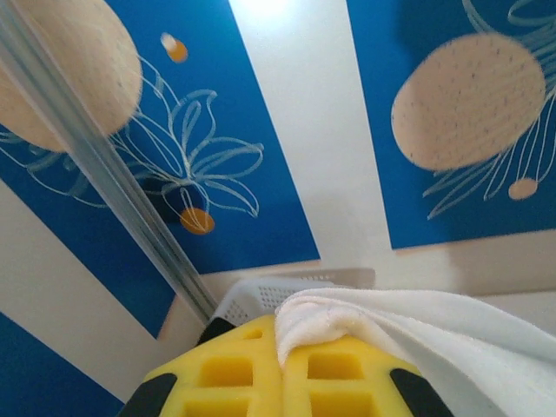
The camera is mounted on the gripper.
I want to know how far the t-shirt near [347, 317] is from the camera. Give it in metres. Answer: 0.081
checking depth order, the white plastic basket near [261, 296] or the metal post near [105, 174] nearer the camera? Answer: metal post
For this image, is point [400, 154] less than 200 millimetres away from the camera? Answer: no
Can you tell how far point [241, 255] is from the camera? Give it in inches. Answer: 24.9
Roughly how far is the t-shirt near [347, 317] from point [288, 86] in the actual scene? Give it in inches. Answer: 15.3
